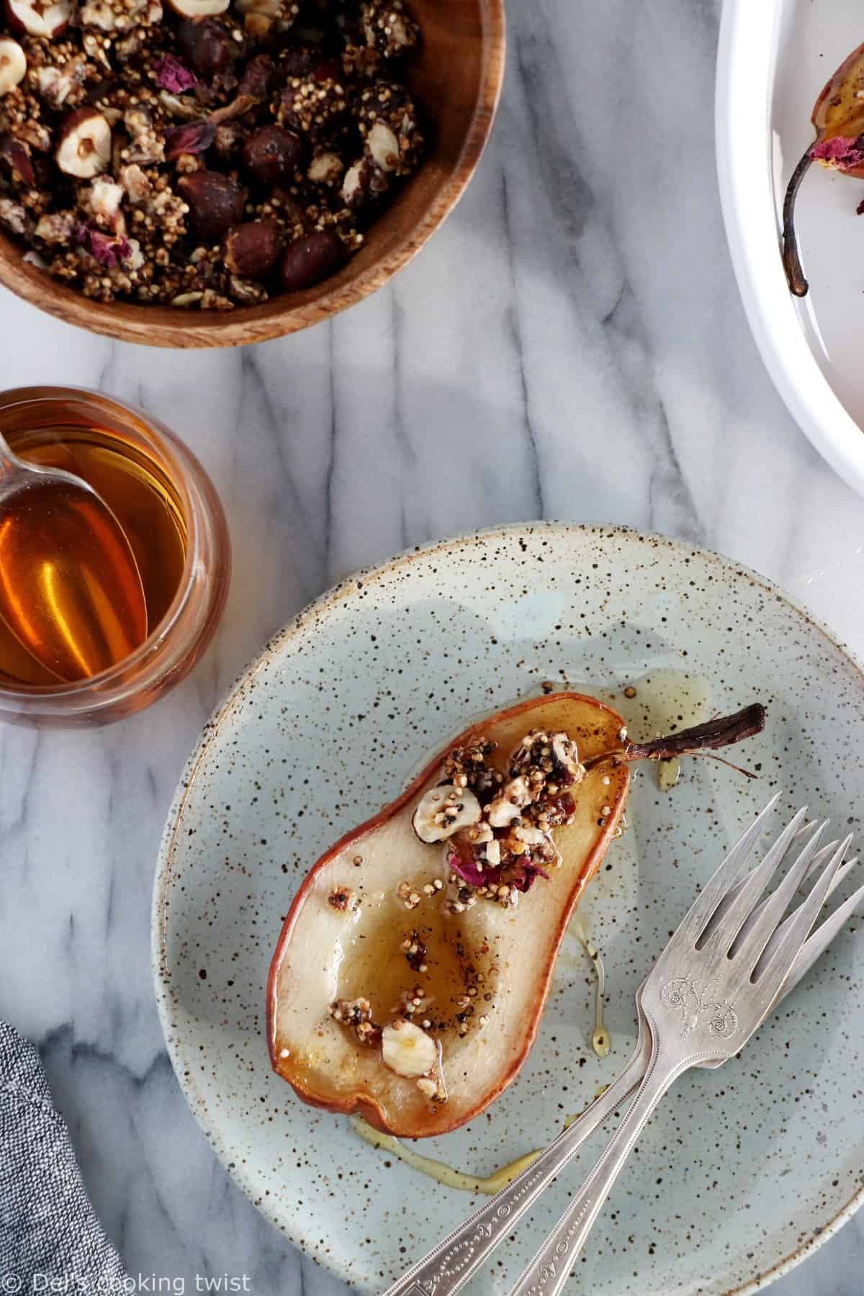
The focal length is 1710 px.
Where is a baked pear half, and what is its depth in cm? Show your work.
Position in the image: (453, 914)
Endpoints: (314, 1104), (609, 708)
Size in the image = sqrt((609 - 314)^2 + (1104 - 708)^2) = 494 px
Actual size ≈ 11.1 cm
Distance from the camera = focal length * actual size / size in the image = 1710 * 11.1 / 494 = 38.4 cm
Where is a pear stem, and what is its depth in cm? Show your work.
Position in the image: (693, 738)
Endpoints: (586, 766), (765, 718)
Size in the image = sqrt((765 - 586)^2 + (766 - 718)^2) = 185 px
Actual size ≈ 4.2 cm
Distance from the camera = focal length * actual size / size in the image = 1710 * 4.2 / 185 = 38.8 cm
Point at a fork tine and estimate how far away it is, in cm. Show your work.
Position in the image: (726, 874)
Endpoints: (677, 933), (779, 793)
Size in the image = sqrt((779 - 677)^2 + (933 - 793)^2) = 173 px
Actual size ≈ 4.0 cm
Distance from the camera = focal length * actual size / size in the image = 1710 * 4.0 / 173 = 39.5 cm
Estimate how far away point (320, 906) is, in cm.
38.5
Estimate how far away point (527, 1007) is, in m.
0.39
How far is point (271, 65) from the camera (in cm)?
36.4
